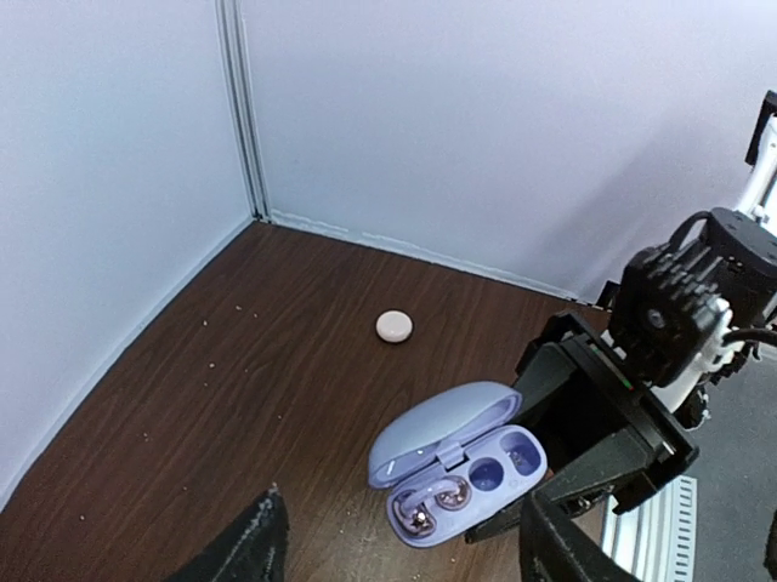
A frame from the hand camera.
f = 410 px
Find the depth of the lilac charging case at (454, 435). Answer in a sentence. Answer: Seen from the camera, the lilac charging case lies at a depth of 14.5 centimeters.
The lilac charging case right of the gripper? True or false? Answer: true
